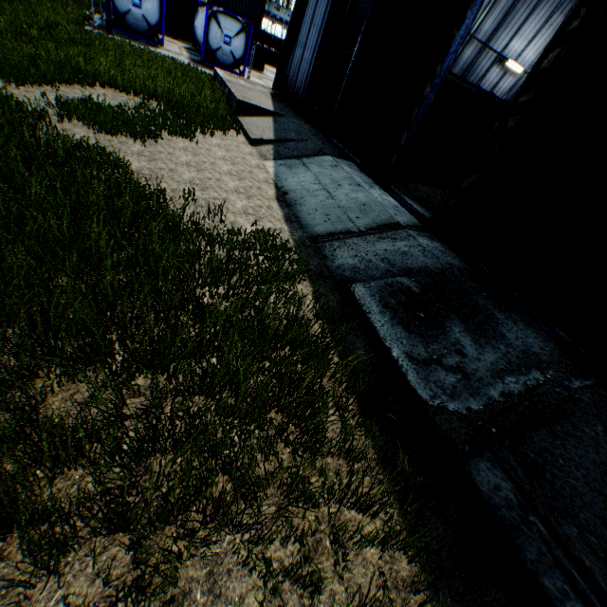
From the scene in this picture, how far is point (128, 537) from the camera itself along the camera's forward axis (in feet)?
6.84

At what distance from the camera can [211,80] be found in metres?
14.7

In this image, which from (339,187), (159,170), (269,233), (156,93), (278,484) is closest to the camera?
(278,484)

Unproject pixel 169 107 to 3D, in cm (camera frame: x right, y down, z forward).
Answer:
(-420, -613, 949)

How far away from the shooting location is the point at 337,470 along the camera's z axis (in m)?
2.92

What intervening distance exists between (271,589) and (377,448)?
154 centimetres

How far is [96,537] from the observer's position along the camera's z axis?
6.66 feet

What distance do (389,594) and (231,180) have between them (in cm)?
763

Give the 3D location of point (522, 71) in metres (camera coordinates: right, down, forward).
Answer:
(14.21, -15.08, 19.73)

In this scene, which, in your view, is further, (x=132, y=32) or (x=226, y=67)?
(x=226, y=67)

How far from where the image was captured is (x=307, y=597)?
7.11ft

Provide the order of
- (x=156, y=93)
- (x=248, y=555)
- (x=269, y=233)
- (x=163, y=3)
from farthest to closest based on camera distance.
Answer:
(x=163, y=3) > (x=156, y=93) > (x=269, y=233) > (x=248, y=555)

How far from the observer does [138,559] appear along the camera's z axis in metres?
1.90

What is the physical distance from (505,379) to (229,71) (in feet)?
82.1

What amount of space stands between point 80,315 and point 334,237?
16.1 ft

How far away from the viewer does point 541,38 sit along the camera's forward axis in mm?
18562

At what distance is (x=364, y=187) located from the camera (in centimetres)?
839

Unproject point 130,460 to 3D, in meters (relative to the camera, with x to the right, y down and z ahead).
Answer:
(-1.29, 1.17, 2.26)

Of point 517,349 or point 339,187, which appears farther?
point 339,187

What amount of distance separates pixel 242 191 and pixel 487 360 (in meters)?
6.01

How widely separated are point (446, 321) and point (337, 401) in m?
2.47

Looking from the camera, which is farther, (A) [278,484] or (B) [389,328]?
(B) [389,328]

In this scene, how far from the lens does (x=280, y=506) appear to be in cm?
242
